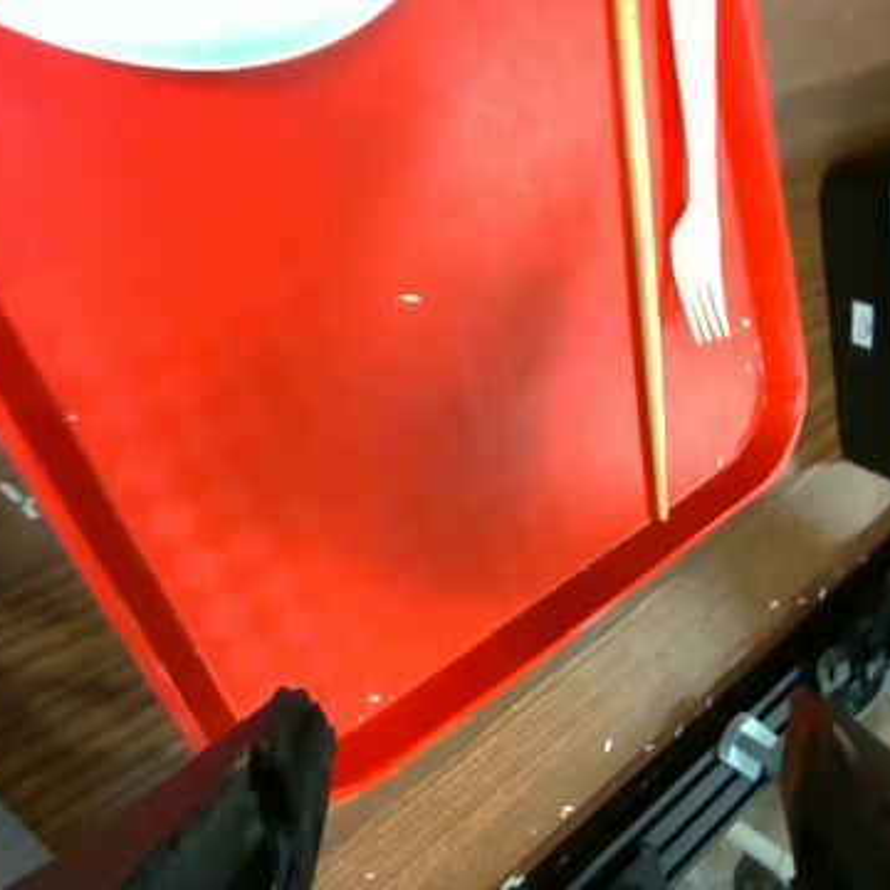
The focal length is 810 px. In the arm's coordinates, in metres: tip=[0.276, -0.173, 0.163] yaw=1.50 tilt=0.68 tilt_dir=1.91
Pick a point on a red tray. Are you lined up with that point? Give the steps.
Red tray: at (327, 456)
Where the gripper would land, going straight down: (195, 459)
Offset right in the picture: about 0.040 m
Offset up in the picture: about -0.004 m
Picture right, in the arm's axes = (cos(yaw), sin(yaw)) = (cos(1.50), sin(1.50)) = (0.071, 0.997)
Picture up, in the arm's axes = (-sin(yaw), cos(yaw)) = (-0.997, 0.071)
Move = offset right * picture right + offset up * picture up = 0.040 * (0.071, 0.997) + (-0.004) * (-0.997, 0.071) = (0.007, 0.040) m
New position = tip + move = (0.276, -0.173) + (0.007, 0.040) = (0.283, -0.133) m
Length of the move = sqrt(0.007^2 + 0.040^2) = 0.041 m
Lined up (within 0.02 m)? 0.041 >= 0.02, so no
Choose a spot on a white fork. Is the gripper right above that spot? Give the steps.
White fork: at (695, 236)
Where the gripper would land, going straight down: (195, 459)
Offset right in the picture: about 0.199 m
Offset up in the picture: about 0.071 m
Picture right, in the arm's axes = (cos(yaw), sin(yaw)) = (cos(1.50), sin(1.50)) = (0.071, 0.997)
Picture up, in the arm's axes = (-sin(yaw), cos(yaw)) = (-0.997, 0.071)
Move = offset right * picture right + offset up * picture up = 0.199 * (0.071, 0.997) + 0.071 * (-0.997, 0.071) = (-0.057, 0.203) m
New position = tip + move = (0.276, -0.173) + (-0.057, 0.203) = (0.219, 0.030) m
Length of the move = sqrt((-0.057)^2 + 0.203^2) = 0.211 m
Lined up (within 0.02 m)? 0.211 >= 0.02, so no
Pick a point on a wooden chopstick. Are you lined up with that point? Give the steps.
Wooden chopstick: at (631, 45)
Where the gripper would land, going straight down: (195, 459)
Offset right in the picture: about 0.162 m
Offset up in the picture: about 0.139 m
Picture right, in the arm's axes = (cos(yaw), sin(yaw)) = (cos(1.50), sin(1.50)) = (0.071, 0.997)
Picture up, in the arm's axes = (-sin(yaw), cos(yaw)) = (-0.997, 0.071)
Move = offset right * picture right + offset up * picture up = 0.162 * (0.071, 0.997) + 0.139 * (-0.997, 0.071) = (-0.127, 0.171) m
New position = tip + move = (0.276, -0.173) + (-0.127, 0.171) = (0.149, -0.002) m
Length of the move = sqrt((-0.127)^2 + 0.171^2) = 0.213 m
Lined up (within 0.02 m)? 0.213 >= 0.02, so no
